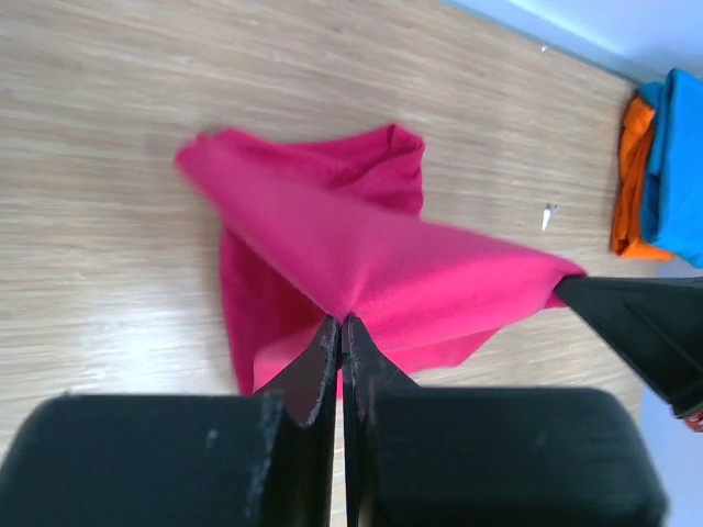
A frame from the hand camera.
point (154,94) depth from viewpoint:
28 cm
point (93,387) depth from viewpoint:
29 cm
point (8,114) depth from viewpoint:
25 cm
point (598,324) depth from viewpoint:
24 cm
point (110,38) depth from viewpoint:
27 cm
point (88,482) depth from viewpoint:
3 cm
